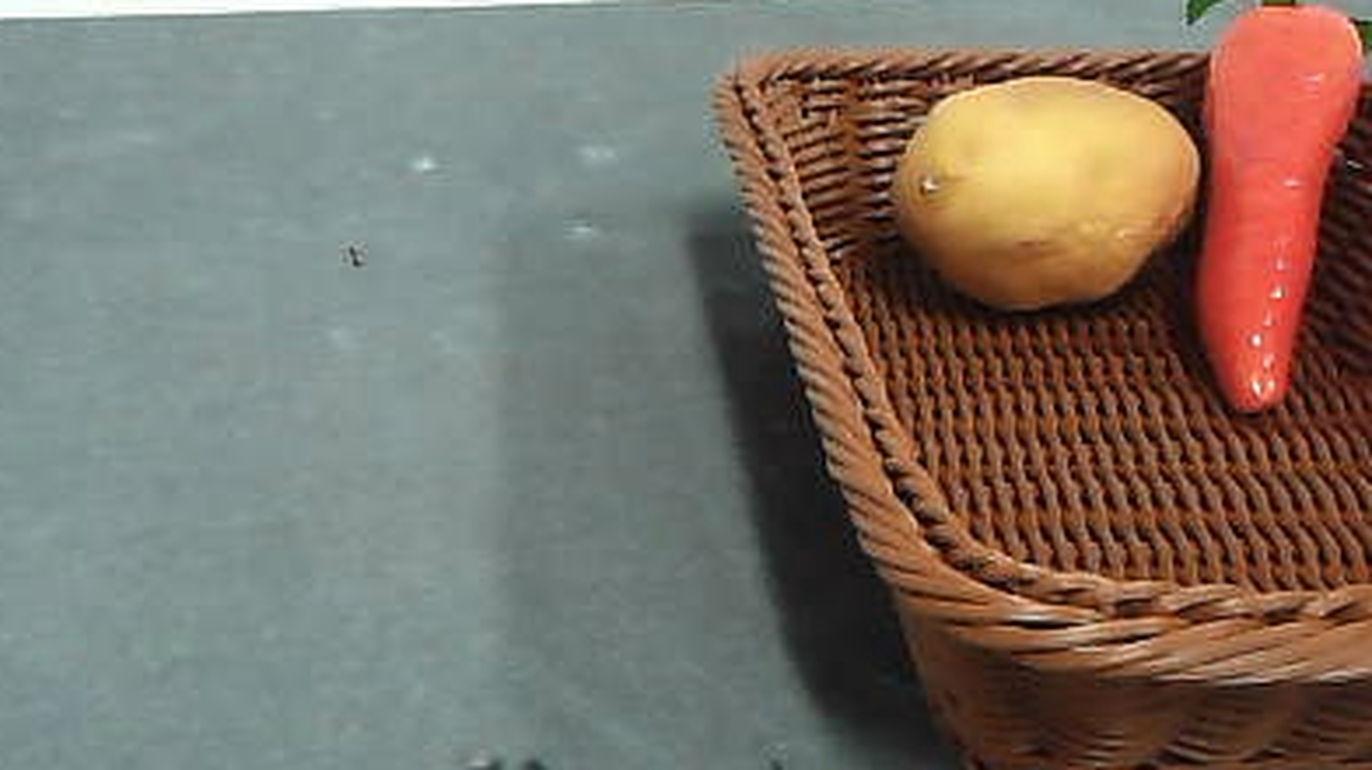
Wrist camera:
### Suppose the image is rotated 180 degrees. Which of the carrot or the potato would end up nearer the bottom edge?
the carrot

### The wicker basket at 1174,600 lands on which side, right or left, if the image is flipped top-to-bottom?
right

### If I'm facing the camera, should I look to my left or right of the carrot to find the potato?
right

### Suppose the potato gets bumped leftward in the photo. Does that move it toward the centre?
yes

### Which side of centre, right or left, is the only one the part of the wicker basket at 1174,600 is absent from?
left

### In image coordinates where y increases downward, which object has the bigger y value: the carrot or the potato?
the potato

